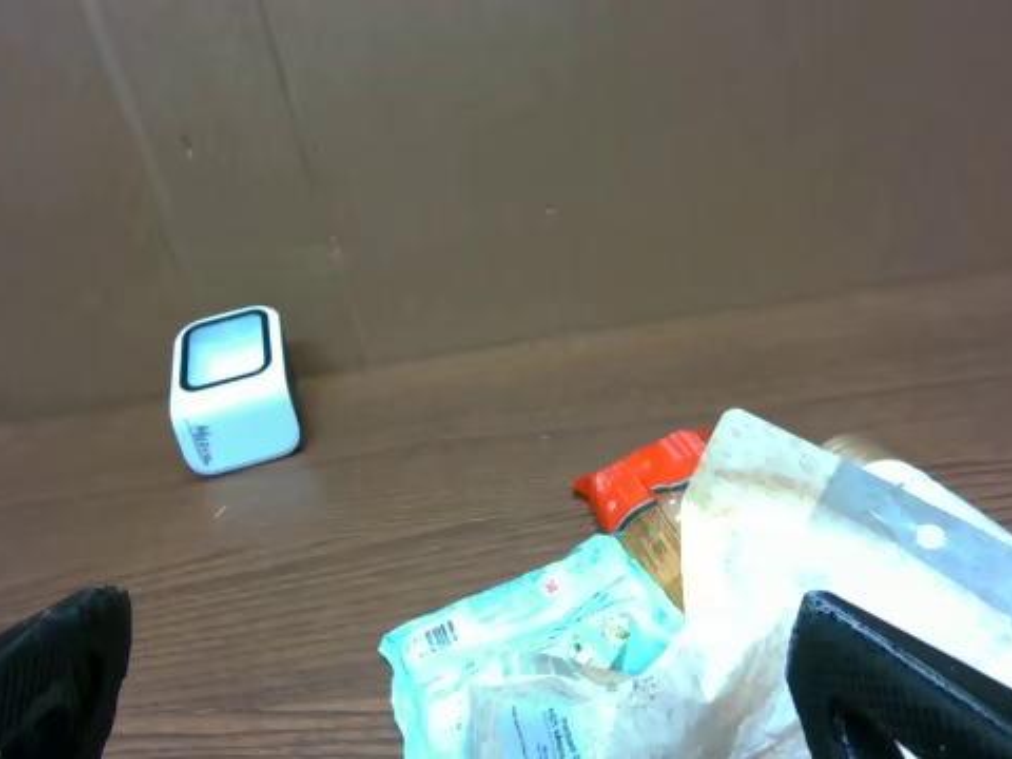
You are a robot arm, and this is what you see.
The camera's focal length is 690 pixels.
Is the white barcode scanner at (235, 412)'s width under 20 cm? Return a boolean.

True

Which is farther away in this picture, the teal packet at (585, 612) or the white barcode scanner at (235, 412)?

white barcode scanner

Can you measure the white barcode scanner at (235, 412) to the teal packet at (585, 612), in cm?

32

